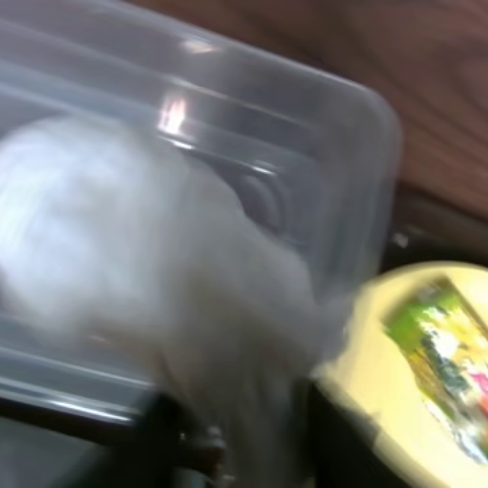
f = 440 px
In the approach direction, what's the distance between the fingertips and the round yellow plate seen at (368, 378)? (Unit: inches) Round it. 5 inches.
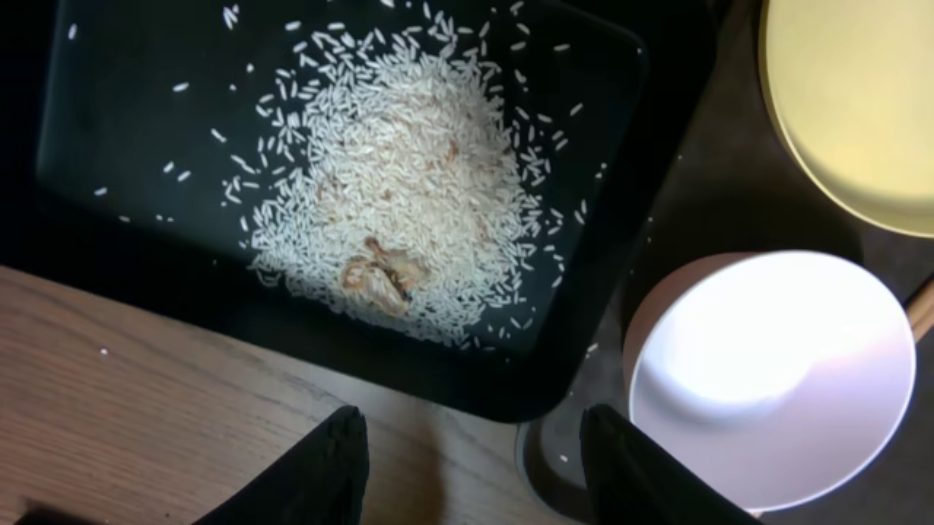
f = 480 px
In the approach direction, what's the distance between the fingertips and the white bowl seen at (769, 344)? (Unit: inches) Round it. 5 inches.
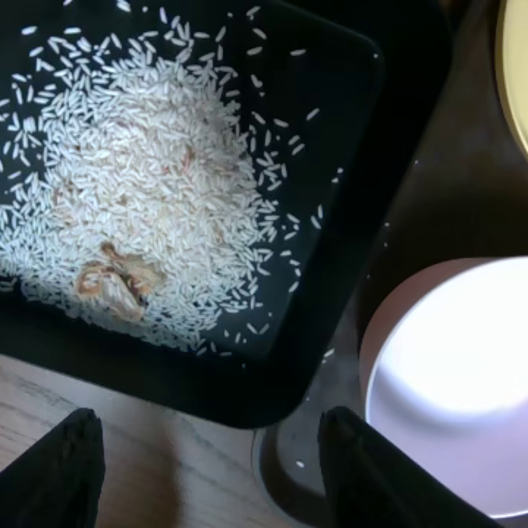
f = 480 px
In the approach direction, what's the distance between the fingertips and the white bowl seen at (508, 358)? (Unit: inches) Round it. 5 inches.
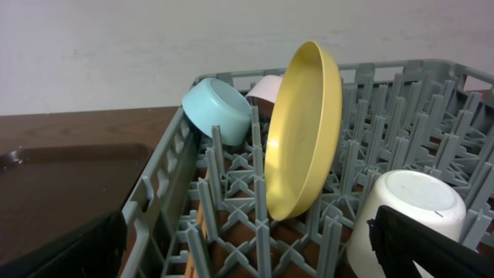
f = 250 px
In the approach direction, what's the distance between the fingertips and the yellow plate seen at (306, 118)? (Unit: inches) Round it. 8 inches.
